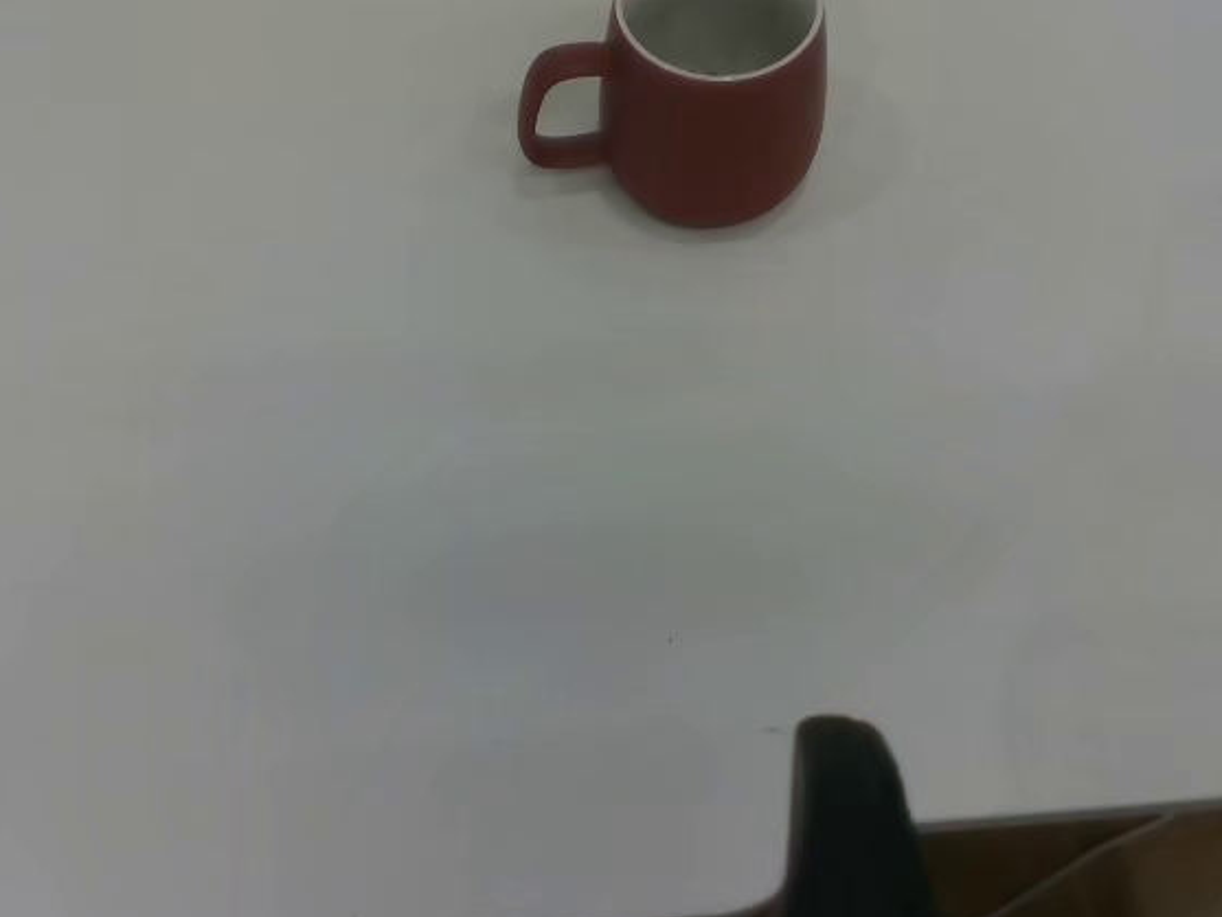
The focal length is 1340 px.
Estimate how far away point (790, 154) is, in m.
0.531
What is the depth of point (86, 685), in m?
0.481
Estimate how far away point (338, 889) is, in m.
0.451
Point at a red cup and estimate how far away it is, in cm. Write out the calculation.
Position in the image: (747, 139)
Edge pixels: (523, 94), (823, 94)
Span in pixels = 823 - 523 = 300 px
Physical span ~ 11.7 cm
Distance from the camera = focal length * physical span / span in pixels = 1340 * 11.7 / 300 = 52.3 cm
